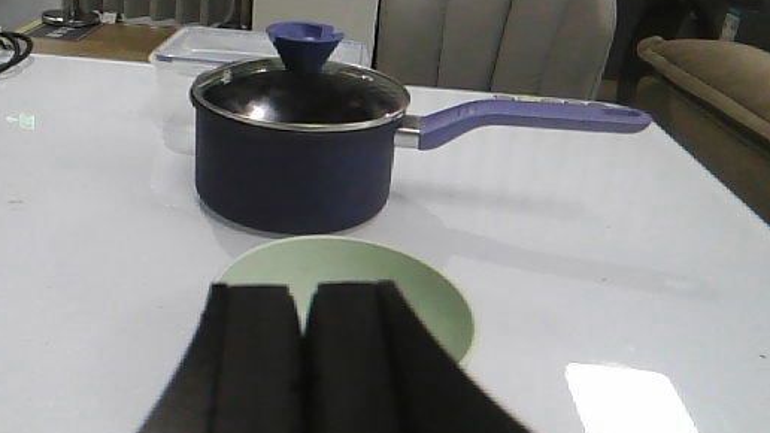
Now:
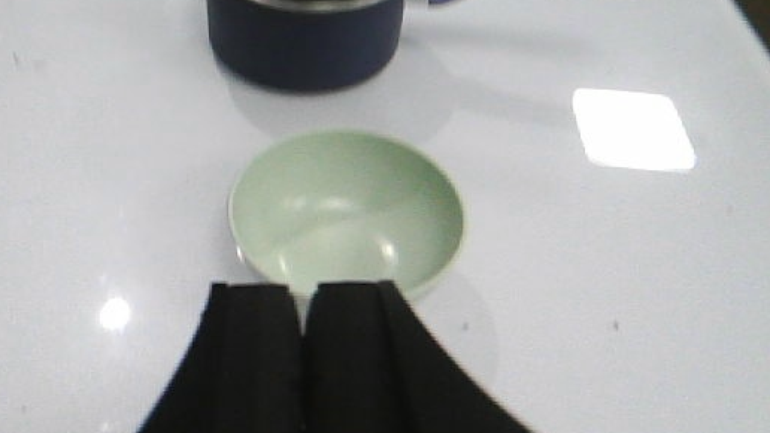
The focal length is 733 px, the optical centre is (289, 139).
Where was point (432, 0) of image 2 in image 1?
[421, 144]
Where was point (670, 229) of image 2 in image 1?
[702, 368]
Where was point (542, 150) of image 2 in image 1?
[549, 290]
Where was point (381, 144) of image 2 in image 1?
[377, 255]
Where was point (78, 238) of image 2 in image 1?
[32, 357]
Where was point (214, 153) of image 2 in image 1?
[194, 281]
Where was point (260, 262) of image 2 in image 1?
hidden
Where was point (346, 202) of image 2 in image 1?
hidden
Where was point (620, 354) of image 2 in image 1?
out of view
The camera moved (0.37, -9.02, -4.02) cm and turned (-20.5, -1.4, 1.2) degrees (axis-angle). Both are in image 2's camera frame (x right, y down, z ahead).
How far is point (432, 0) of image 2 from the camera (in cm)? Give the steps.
Same point in image 1: (421, 144)
Lens distortion: small
With the camera's turn undone = (421, 144) rotated by (20.5, 1.4, -1.2) degrees = (446, -133)
Shift in y = -133 - 0 = -133 px
Pixels from centre = -133 - 139 = -272 px
Depth = (focal length * move down - pixels from centre * move ahead) / shift = (733 * (-9.02) - (-272) * (-4.02)) / (-133) = (-6611.66 - 1093.44) / (-133) = -7705.1 / (-133) = 57.9 cm
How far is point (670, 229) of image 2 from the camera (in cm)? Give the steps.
Same point in image 1: (702, 368)
Lens distortion: small
With the camera's turn undone = (702, 368) rotated by (20.5, 1.4, -1.2) degrees = (710, 91)
Shift in y = 91 - 229 = -138 px
Pixels from centre = 91 - 139 = -48 px
Depth = (focal length * move down - pixels from centre * move ahead) / shift = (733 * (-9.02) - (-48) * (-4.02)) / (-138) = (-6611.66 - 192.96) / (-138) = -6804.62 / (-138) = 49.3 cm
